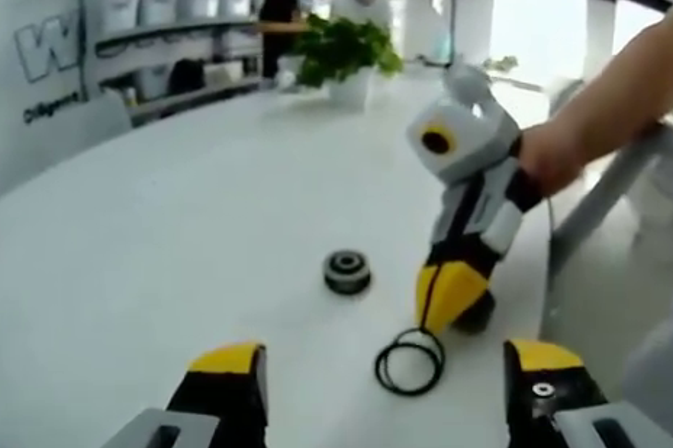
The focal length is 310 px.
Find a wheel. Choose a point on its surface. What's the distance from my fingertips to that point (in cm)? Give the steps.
Where the fingertips would meet: at (388, 347), depth ≈ 11.6 cm
Wheel: at (348, 270), depth ≈ 25.6 cm
Forward = object depth - fingertip depth = 25.6 - 11.6 = 14.0 cm
Right of the fingertips ≈ -3.0 cm
Down from the fingertips ≈ -0.2 cm
Distance = √(forward² + right² + down²) = √(14.0² + (-3.0)² + (-0.2)²) = 14.3 cm
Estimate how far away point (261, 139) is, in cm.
62.5
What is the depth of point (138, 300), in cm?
21.8
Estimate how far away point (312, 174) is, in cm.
47.0
